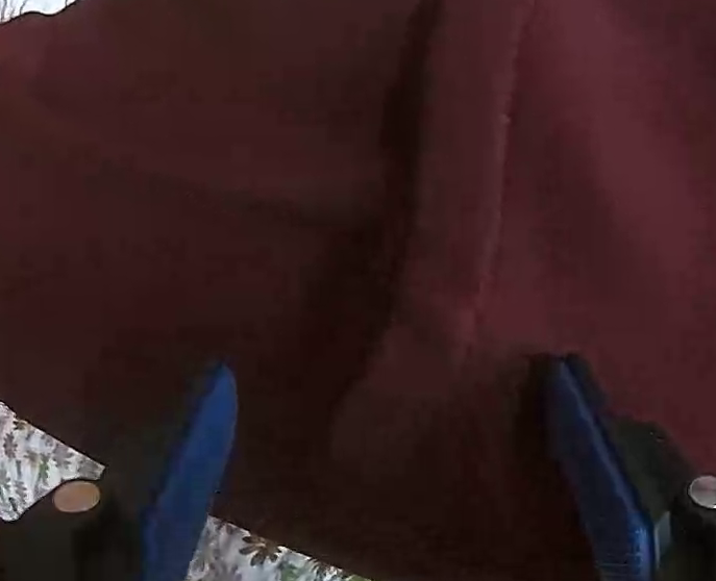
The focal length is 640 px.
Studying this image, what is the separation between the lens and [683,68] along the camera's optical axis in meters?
0.109

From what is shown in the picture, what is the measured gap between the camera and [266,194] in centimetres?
17.2

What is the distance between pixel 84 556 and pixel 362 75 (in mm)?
135

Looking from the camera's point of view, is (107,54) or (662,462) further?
(107,54)

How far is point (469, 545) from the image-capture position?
0.125 m

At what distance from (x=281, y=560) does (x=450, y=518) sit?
2.50 inches

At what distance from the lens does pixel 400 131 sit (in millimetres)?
151

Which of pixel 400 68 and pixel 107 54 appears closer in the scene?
pixel 400 68

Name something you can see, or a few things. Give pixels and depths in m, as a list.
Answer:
- maroon pants (601, 173): 0.114 m

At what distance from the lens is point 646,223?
111mm

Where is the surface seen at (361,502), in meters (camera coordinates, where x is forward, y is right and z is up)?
(0.139, 0.000, -0.048)

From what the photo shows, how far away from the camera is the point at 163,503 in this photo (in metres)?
0.082

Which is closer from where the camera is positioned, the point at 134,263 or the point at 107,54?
the point at 134,263

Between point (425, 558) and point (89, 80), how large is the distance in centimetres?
21.1

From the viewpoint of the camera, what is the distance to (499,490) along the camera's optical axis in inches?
4.74

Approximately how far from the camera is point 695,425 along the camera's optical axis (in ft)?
0.339

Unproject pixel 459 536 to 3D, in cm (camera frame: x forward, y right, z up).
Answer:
(12.6, 2.0, -5.2)

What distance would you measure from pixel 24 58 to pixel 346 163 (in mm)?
208
